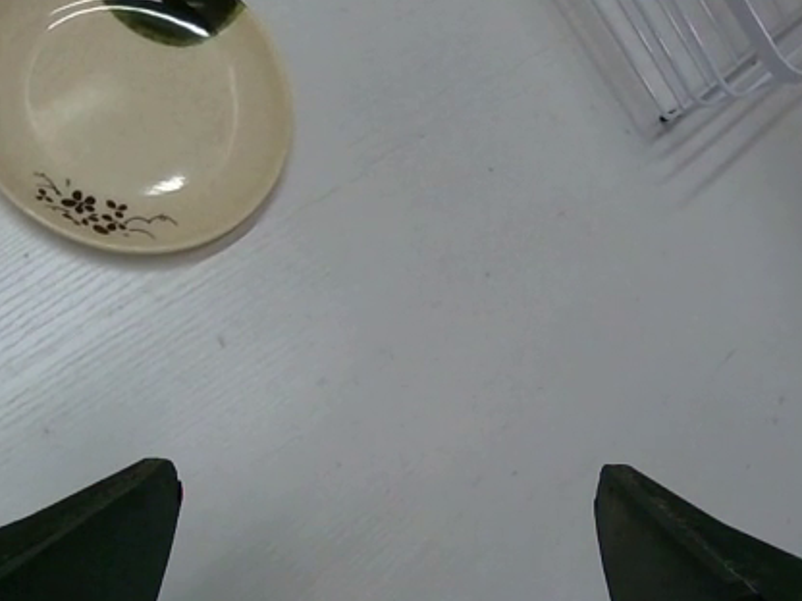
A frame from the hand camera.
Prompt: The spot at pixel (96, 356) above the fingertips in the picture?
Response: yes

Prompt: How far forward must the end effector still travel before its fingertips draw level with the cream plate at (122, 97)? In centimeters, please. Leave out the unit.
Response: 26.4

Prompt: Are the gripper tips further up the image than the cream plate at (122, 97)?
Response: no

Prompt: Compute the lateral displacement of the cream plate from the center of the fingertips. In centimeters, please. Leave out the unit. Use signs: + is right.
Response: -13.7

